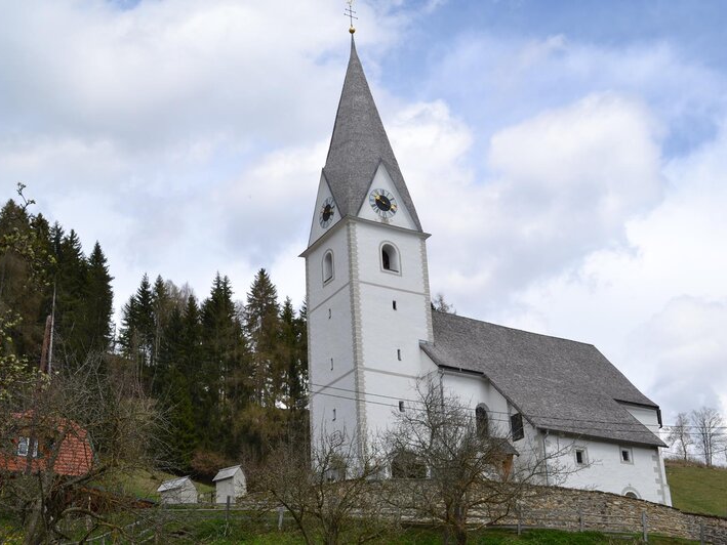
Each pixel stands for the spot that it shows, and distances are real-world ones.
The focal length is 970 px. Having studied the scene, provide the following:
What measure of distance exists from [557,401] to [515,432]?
3501mm

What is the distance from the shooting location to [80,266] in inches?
2501

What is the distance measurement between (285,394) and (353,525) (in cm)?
3311

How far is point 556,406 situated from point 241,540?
1806cm

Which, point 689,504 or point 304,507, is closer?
point 304,507

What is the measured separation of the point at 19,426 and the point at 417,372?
2633 centimetres

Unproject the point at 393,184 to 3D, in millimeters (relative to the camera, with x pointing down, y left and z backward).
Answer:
(-4148, -1411, -45952)

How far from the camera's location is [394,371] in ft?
135

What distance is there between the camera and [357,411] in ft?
129

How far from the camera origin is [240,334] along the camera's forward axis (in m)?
63.8

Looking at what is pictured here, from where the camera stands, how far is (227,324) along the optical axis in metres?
63.3

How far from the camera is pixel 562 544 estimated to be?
3161 centimetres

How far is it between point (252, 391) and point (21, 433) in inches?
1603

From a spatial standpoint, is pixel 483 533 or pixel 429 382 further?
pixel 429 382

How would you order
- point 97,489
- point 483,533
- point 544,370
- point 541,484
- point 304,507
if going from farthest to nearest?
point 544,370 > point 541,484 > point 483,533 > point 304,507 > point 97,489

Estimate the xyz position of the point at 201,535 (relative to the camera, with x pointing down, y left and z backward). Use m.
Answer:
(7.91, 4.87, -29.49)

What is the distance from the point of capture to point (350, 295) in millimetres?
42039

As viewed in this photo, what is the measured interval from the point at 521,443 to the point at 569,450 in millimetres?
2031

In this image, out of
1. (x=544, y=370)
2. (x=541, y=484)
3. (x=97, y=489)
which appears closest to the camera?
(x=97, y=489)

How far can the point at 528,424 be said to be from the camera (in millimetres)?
40288

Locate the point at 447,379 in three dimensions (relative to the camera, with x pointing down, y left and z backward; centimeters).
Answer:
(458, -360, -4144)

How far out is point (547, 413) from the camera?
41.3 m

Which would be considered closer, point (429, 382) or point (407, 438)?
point (407, 438)
